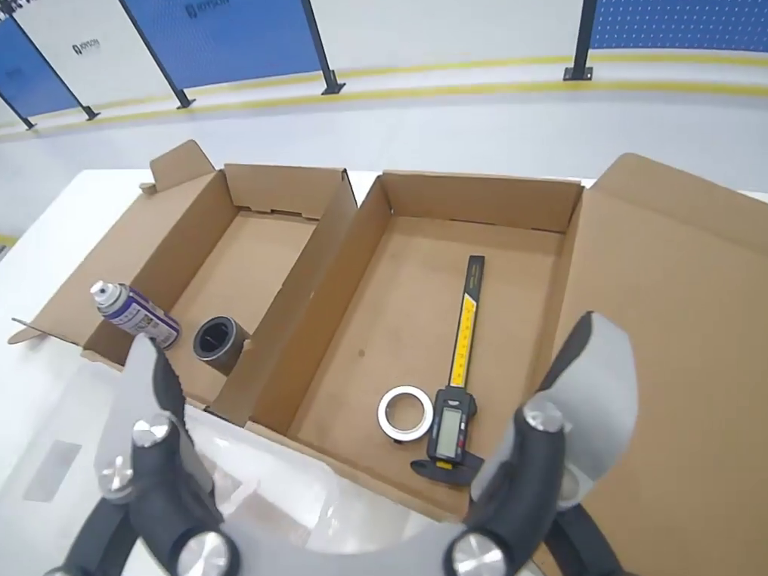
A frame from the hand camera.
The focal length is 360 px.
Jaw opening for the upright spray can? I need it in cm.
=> 4.6 cm
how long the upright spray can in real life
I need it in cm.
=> 11.3 cm
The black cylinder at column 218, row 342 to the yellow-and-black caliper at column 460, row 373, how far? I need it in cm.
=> 24.6 cm
